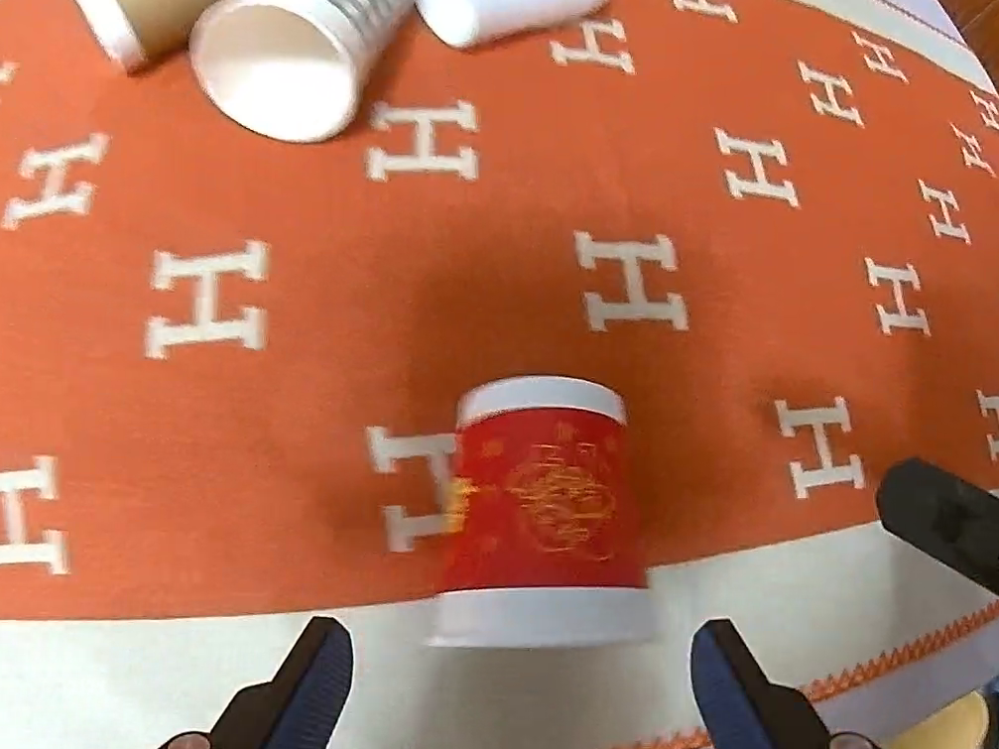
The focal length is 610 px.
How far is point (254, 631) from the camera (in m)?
0.20
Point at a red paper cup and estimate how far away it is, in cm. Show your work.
Position in the image: (546, 513)
Opposite edges: (542, 375), (542, 647)
Size in pixels = 647 - 375 = 272 px
Real size ~ 7.9 cm
Distance = focal length * real size / size in pixels = 610 * 7.9 / 272 = 17.7 cm
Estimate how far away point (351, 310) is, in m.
0.22
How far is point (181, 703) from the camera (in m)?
0.18
